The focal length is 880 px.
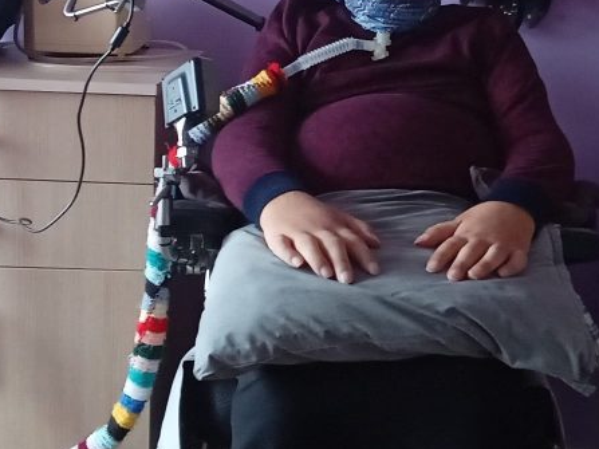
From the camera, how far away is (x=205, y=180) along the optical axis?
4.36 feet

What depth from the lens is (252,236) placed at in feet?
3.92

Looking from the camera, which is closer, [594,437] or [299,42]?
[299,42]

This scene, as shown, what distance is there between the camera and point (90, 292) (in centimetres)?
148

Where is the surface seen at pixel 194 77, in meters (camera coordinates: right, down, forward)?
(-0.14, -0.21, 1.26)

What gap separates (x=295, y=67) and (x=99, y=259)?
1.42ft

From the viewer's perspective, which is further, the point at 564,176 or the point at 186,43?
the point at 186,43

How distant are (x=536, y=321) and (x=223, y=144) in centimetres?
55

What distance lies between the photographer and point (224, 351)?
1023mm

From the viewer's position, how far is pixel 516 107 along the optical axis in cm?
133

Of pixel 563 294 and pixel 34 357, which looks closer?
pixel 563 294

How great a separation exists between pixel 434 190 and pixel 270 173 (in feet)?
0.81

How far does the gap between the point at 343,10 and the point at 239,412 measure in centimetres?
70

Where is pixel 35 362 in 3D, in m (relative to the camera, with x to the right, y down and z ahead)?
(-0.41, 0.21, 1.52)

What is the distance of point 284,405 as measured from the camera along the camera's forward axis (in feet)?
3.46

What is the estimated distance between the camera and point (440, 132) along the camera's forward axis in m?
1.31

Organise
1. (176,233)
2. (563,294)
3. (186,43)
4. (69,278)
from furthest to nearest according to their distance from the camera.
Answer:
(186,43) > (69,278) > (176,233) > (563,294)

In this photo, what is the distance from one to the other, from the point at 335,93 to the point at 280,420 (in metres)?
0.56

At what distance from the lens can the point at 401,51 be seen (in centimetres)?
140

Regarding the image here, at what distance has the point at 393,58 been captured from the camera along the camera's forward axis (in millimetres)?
1397

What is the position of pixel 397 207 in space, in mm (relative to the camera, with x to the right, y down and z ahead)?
(137, -24, 1229)

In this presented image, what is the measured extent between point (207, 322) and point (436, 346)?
0.88 ft

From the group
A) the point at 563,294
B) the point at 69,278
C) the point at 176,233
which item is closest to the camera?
the point at 563,294
